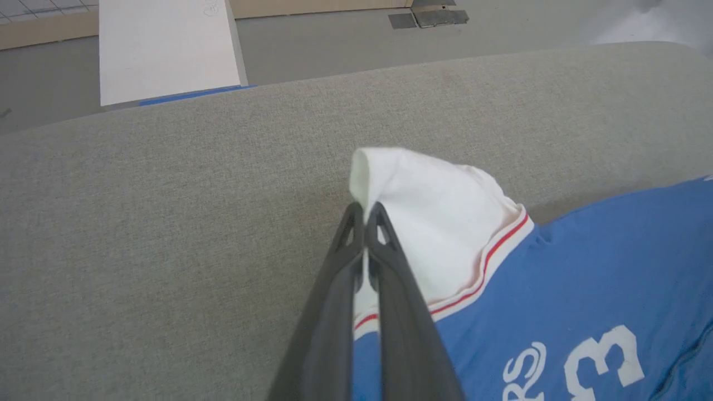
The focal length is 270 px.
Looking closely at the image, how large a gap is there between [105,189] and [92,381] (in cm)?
12.7

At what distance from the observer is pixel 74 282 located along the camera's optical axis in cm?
17.1

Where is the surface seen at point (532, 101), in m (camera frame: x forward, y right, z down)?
(0.274, 0.183, -0.092)

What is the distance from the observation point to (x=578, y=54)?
0.310 metres

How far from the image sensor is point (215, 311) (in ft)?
0.584

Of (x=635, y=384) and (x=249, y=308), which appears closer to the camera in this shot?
(x=249, y=308)

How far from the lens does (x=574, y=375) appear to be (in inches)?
8.50

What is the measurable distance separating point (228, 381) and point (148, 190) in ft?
0.468

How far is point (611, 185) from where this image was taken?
255 mm

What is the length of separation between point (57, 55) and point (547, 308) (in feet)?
3.534

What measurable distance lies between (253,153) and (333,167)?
64 millimetres

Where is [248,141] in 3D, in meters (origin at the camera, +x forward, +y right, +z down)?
(0.216, -0.085, -0.039)

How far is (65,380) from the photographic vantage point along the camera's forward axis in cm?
15.7

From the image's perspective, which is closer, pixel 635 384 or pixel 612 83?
pixel 635 384

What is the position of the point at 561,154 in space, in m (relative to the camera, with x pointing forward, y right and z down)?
(0.257, 0.201, -0.035)

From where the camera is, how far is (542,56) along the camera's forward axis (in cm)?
29.9

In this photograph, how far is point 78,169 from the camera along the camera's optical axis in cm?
19.2

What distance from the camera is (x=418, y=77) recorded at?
263 mm

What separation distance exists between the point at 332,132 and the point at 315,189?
0.172 feet

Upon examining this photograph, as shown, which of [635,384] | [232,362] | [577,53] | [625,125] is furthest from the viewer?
[577,53]

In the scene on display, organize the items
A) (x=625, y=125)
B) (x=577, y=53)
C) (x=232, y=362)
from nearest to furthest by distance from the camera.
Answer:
(x=232, y=362) → (x=625, y=125) → (x=577, y=53)

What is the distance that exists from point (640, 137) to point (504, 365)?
0.289m

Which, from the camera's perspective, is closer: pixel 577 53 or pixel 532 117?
pixel 532 117
